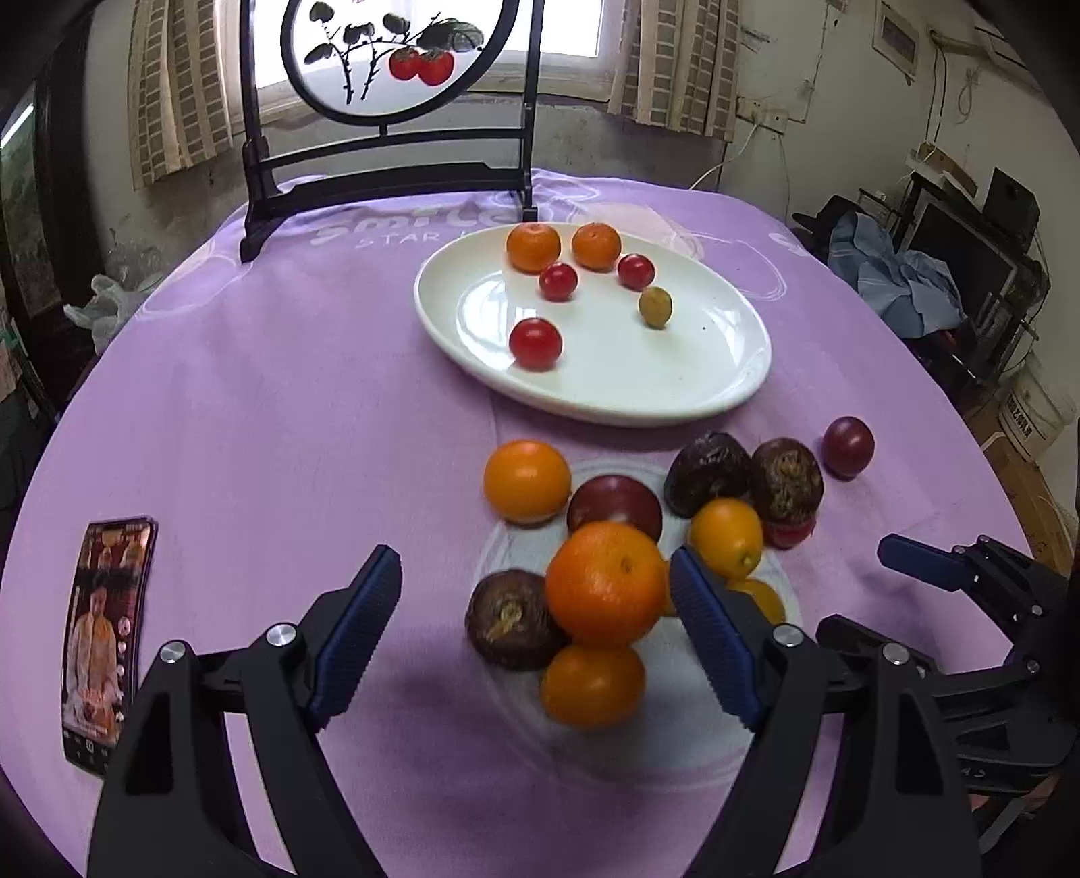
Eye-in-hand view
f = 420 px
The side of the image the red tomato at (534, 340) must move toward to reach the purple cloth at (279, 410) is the left.
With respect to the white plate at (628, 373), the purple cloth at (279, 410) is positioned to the left in the frame.
